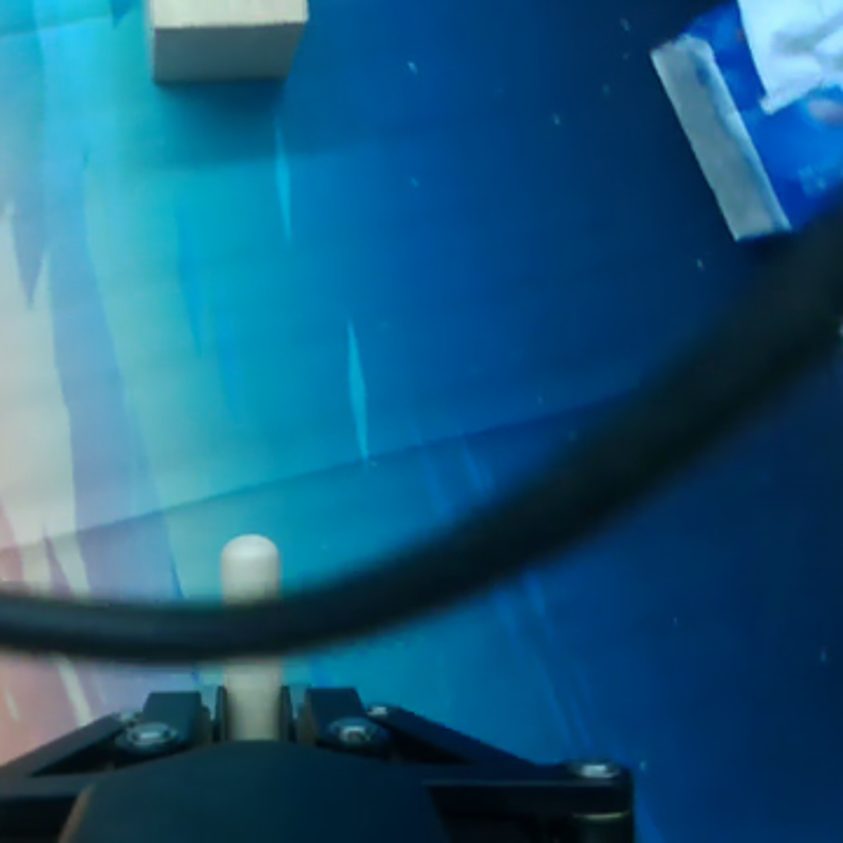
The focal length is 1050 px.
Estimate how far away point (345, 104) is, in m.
0.461
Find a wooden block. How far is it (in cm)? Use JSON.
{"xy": [221, 38], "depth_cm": 41.5}
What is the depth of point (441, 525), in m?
0.454
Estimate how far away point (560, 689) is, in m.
0.453
